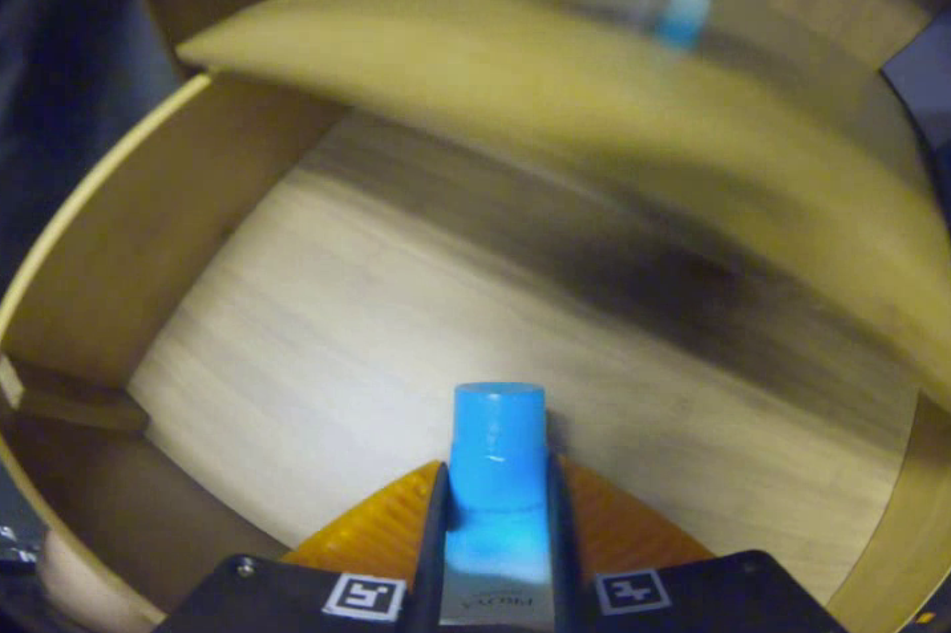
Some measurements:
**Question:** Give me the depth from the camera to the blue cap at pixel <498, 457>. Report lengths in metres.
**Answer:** 0.138 metres.

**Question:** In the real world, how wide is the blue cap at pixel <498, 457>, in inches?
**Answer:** 1.3 inches.

